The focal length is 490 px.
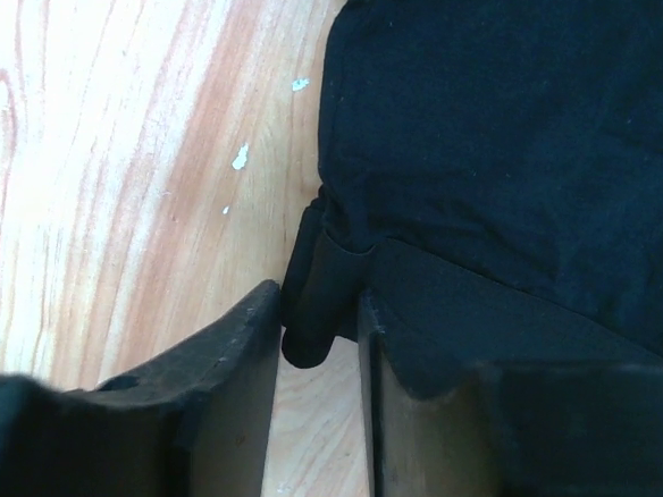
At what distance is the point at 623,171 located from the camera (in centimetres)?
14.8

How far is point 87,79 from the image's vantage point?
0.408 feet

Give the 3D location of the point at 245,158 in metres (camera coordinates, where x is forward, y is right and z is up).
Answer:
(0.137, -0.024, 0.025)

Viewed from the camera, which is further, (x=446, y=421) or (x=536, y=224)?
(x=536, y=224)

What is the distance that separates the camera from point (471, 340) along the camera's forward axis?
0.160m

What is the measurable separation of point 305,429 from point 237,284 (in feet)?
0.198

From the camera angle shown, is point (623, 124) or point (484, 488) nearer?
point (484, 488)

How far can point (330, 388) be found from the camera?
168mm

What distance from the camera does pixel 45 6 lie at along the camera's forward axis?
0.117 meters

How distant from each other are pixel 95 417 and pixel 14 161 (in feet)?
0.372

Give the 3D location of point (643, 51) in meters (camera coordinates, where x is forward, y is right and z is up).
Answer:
(0.135, 0.089, 0.056)

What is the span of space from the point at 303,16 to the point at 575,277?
4.65 inches

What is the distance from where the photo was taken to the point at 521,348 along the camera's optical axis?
0.162 m

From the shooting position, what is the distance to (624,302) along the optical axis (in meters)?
0.166

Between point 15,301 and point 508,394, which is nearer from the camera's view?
point 508,394

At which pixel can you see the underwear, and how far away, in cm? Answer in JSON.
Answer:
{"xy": [564, 137], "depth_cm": 14.3}

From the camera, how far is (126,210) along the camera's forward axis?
0.137 metres

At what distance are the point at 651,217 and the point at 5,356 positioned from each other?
0.207 m
